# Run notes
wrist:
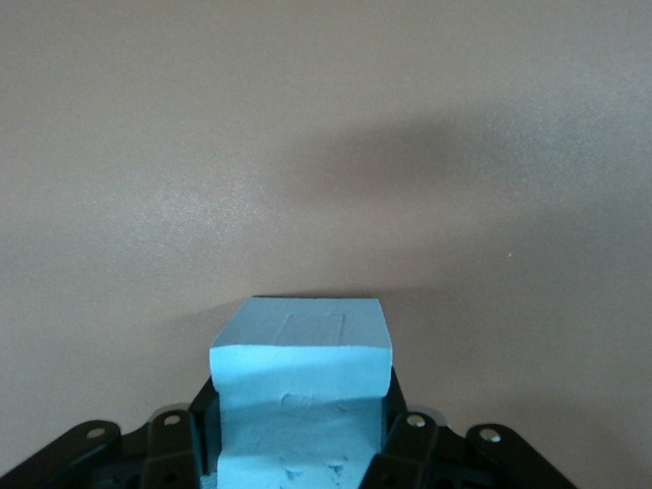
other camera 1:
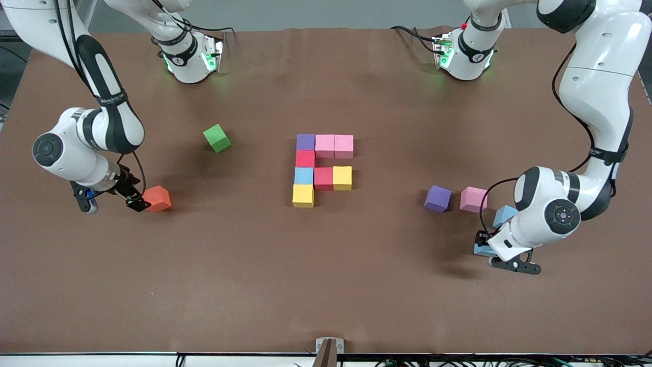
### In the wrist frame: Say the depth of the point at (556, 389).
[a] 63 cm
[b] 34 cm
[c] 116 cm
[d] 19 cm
d

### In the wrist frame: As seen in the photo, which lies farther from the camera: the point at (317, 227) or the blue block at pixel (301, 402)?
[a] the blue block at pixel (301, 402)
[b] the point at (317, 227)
b

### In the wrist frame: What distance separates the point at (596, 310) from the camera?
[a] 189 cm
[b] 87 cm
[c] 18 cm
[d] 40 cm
c

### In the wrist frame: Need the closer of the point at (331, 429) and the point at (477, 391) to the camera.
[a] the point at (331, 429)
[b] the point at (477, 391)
a

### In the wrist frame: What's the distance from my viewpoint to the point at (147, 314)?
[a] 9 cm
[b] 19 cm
b

